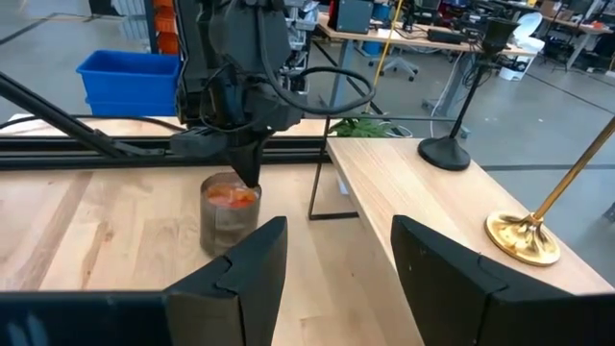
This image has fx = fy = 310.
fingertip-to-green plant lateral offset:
2 inches to the right
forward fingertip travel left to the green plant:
16 inches
